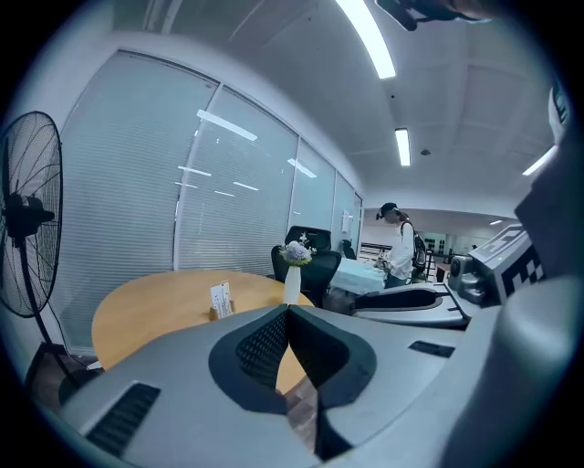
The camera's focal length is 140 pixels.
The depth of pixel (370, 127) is 210 centimeters.
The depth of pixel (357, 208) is 360 centimeters.
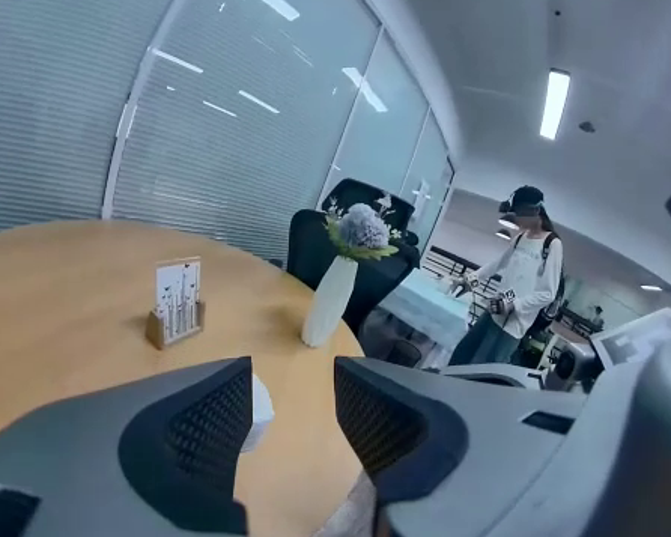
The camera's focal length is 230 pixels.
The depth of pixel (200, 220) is 90 centimeters.
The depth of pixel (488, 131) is 315 centimeters.
